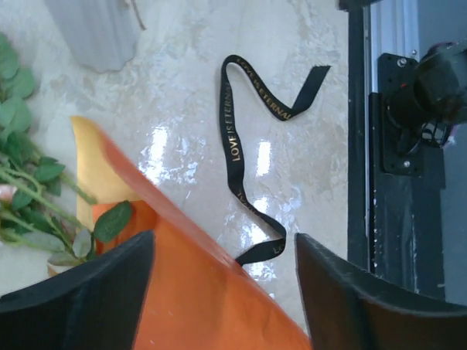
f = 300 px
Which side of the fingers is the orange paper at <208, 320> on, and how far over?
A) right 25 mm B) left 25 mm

B

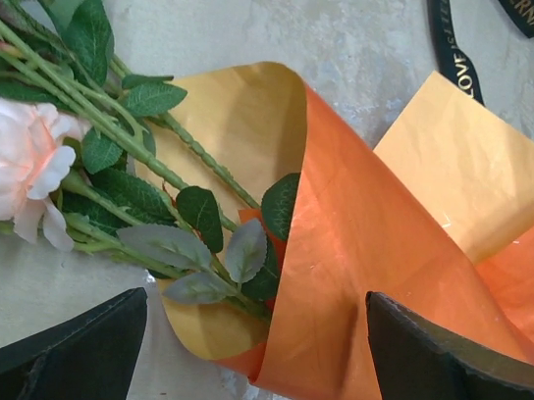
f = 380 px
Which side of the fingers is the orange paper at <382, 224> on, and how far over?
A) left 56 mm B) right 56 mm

B

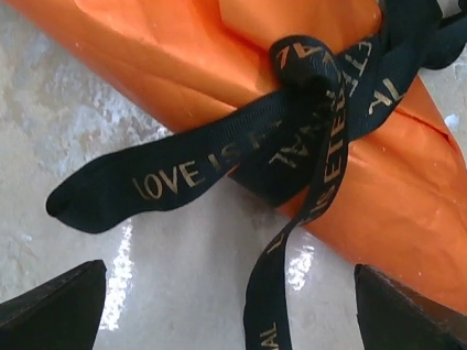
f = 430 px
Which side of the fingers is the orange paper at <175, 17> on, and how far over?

left 16 mm

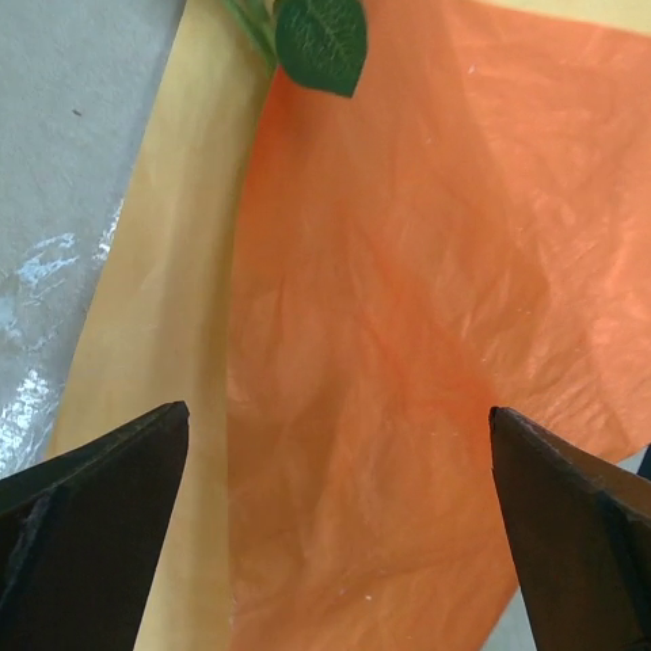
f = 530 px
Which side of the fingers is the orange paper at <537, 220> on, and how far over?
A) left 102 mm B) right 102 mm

B

